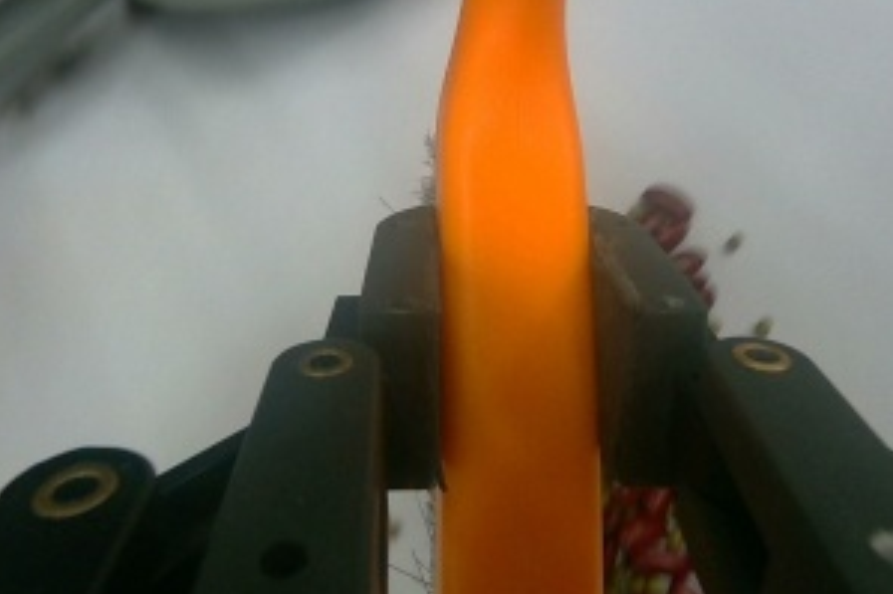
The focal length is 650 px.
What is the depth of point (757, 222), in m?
0.195
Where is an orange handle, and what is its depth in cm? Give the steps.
Location: (521, 499)
Endpoints: (443, 268), (586, 268)
Size in the image = 586 - 443 = 143 px
True size ≈ 1.9 cm
Distance from the camera = focal length · true size / size in the image = 650 · 1.9 / 143 = 8.6 cm
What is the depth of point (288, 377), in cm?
7.2
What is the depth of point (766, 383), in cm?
7.0
